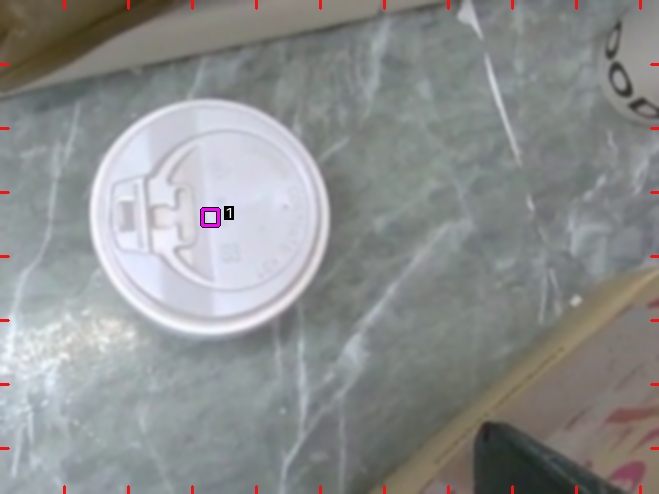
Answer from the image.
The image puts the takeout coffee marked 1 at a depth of 31.7 cm.
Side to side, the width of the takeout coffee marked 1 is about 8.7 cm.
